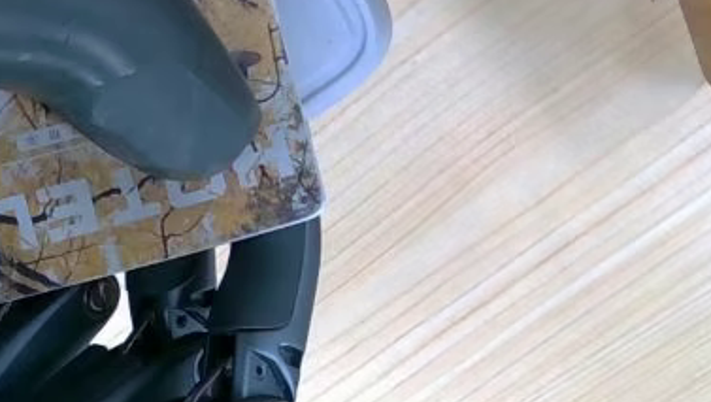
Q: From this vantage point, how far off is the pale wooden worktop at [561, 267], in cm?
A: 24.5
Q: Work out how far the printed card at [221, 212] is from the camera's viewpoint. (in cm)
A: 12.7
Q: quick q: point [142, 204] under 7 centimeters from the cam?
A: no
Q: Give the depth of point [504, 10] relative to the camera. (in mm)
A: 196
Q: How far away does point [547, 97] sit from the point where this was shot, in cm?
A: 21.2
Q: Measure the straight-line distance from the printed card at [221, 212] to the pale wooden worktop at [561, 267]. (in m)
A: 0.143
